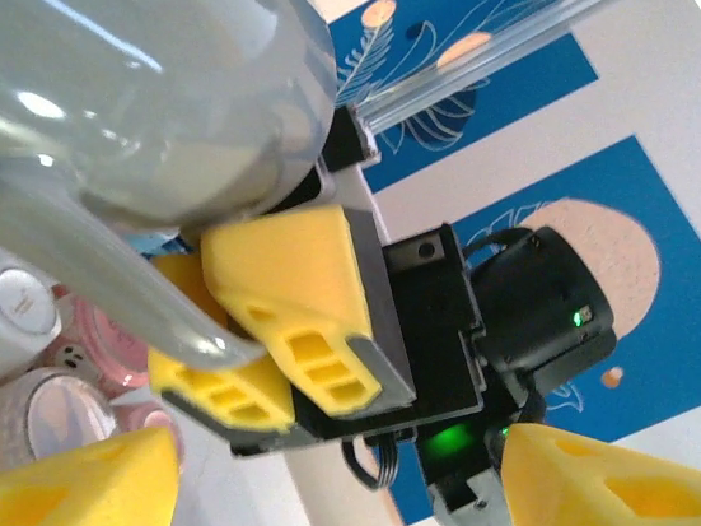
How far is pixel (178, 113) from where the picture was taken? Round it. About 8 centimetres.
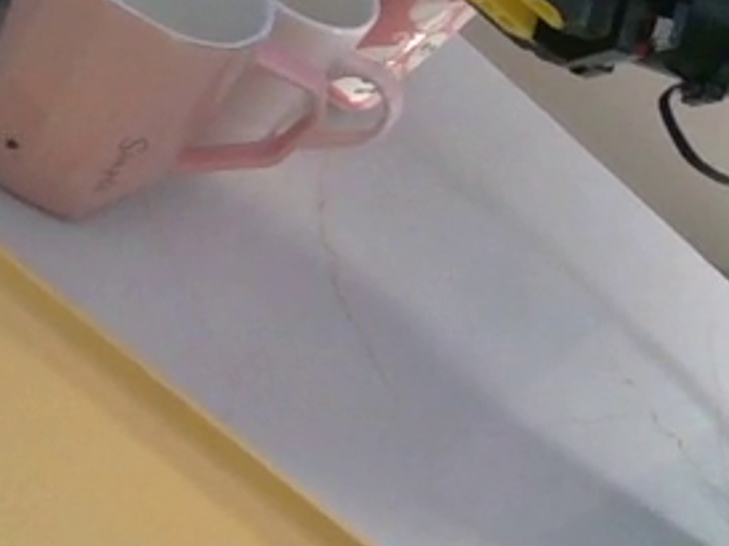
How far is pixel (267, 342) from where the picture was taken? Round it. About 44 centimetres.
